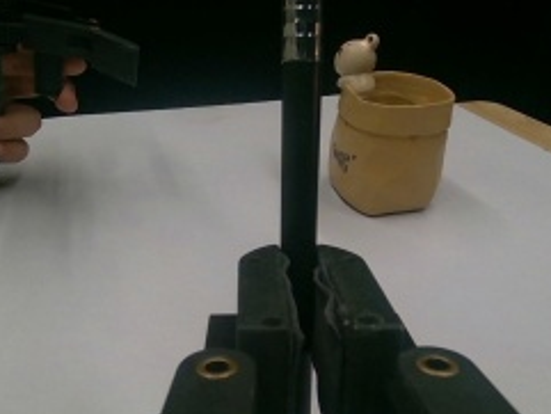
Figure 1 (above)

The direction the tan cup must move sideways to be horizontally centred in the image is left.
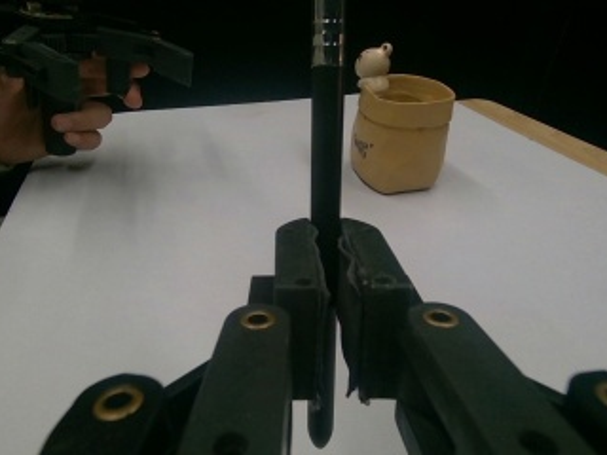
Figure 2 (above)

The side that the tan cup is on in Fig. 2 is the right.
